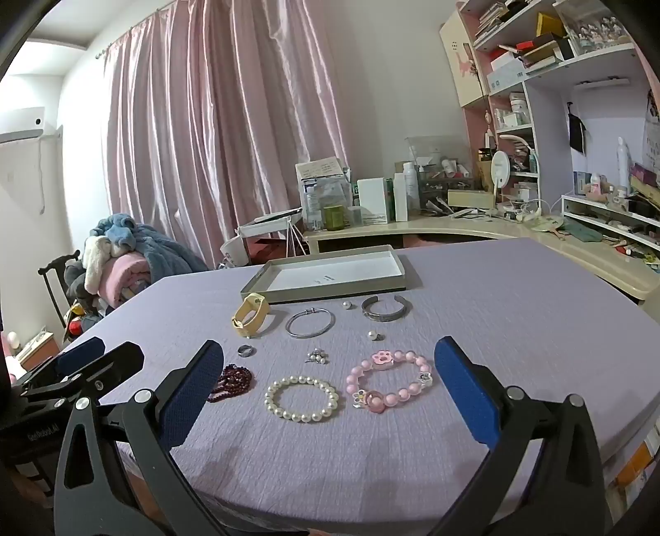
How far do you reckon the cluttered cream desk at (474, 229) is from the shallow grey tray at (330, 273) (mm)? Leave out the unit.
567
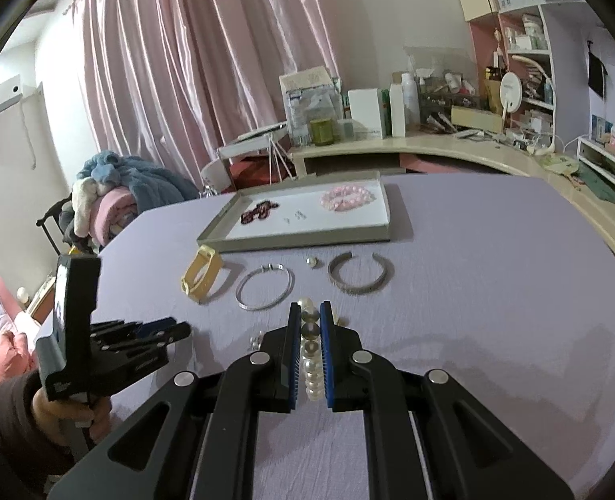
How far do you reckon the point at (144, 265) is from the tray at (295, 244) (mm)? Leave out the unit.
316
